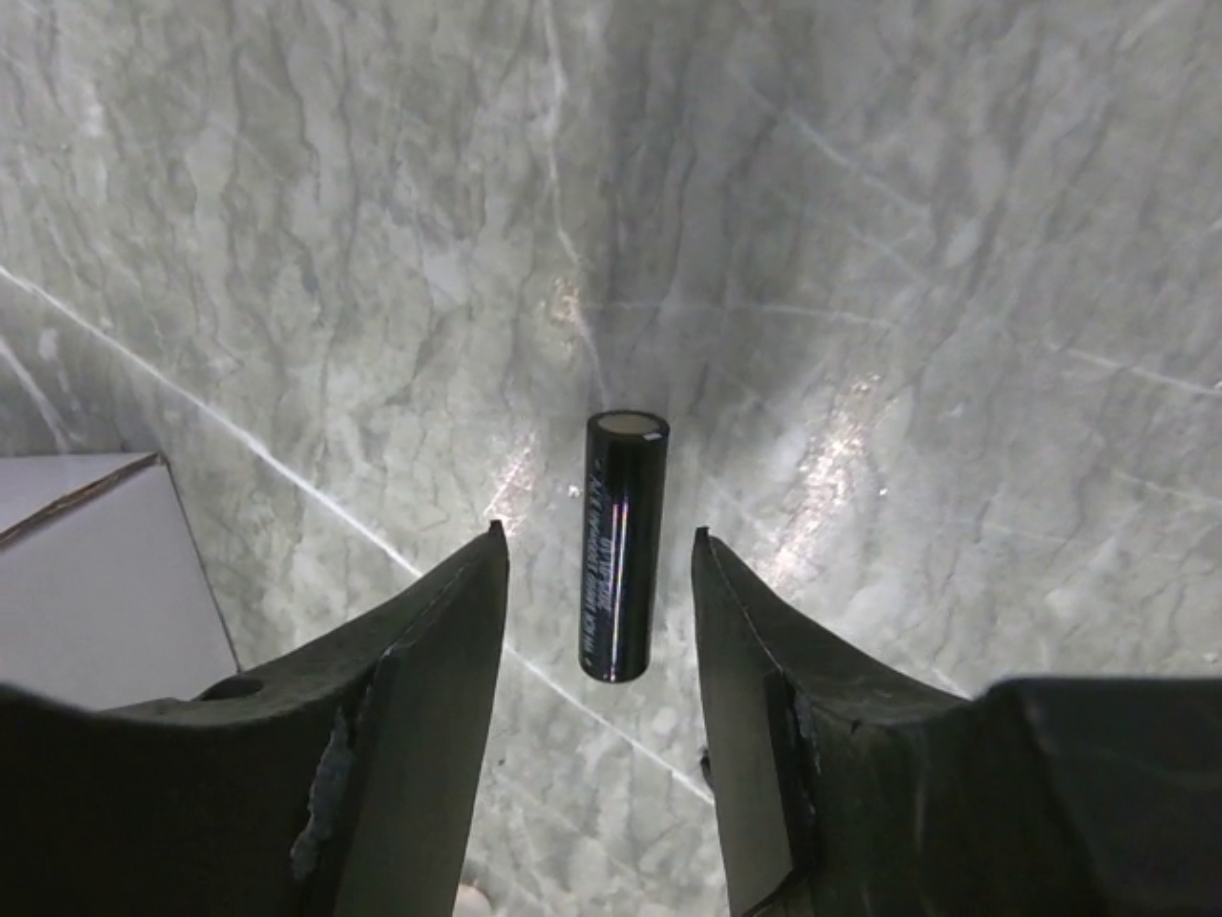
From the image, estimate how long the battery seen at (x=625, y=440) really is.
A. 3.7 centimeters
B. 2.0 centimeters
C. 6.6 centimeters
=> C
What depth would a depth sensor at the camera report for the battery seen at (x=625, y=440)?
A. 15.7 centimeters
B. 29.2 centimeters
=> A
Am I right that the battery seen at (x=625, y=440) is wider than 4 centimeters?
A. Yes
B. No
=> B
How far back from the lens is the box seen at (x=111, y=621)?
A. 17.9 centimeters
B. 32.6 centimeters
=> A
